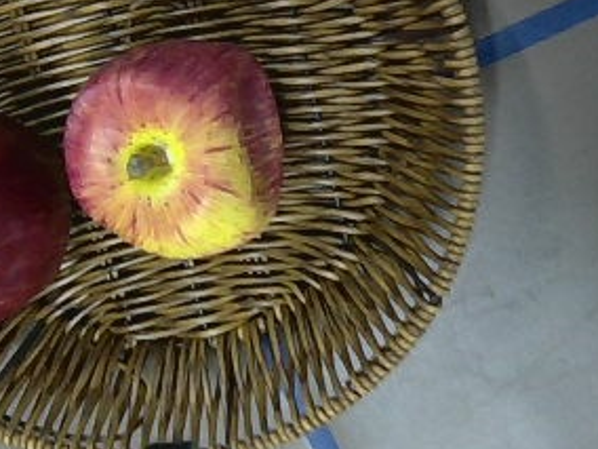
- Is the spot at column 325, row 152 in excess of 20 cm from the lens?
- Yes.
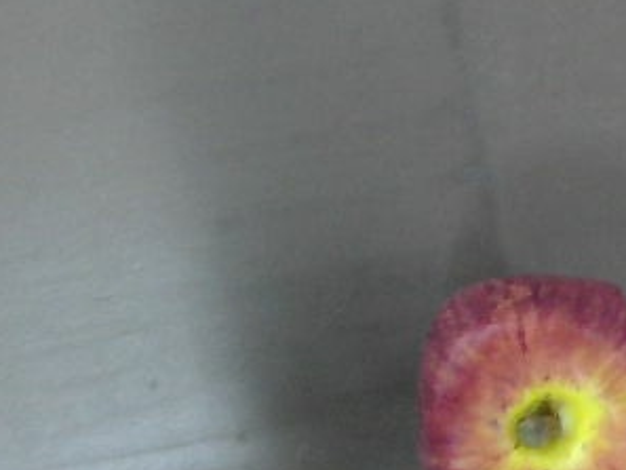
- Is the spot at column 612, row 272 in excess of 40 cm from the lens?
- No.
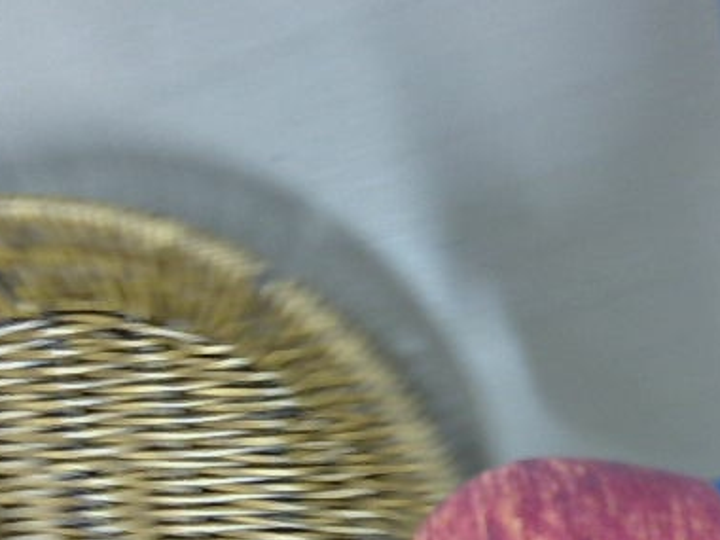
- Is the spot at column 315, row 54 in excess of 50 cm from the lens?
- No.
